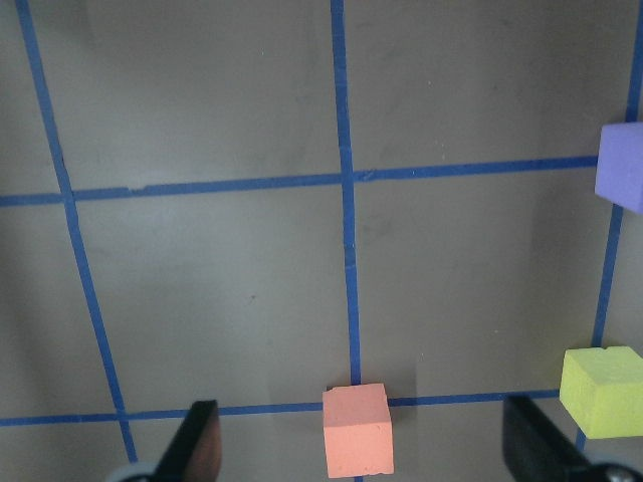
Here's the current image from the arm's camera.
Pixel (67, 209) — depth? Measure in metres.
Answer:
Pixel (67, 209) sits about 0.409 m away.
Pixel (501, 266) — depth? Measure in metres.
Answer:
Pixel (501, 266) sits about 0.430 m away.
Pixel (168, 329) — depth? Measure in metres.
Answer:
Pixel (168, 329) sits about 0.451 m away.
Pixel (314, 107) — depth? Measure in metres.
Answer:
Pixel (314, 107) sits about 0.382 m away.
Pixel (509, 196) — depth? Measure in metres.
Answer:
Pixel (509, 196) sits about 0.408 m away.
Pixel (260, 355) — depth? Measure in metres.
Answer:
Pixel (260, 355) sits about 0.462 m away.
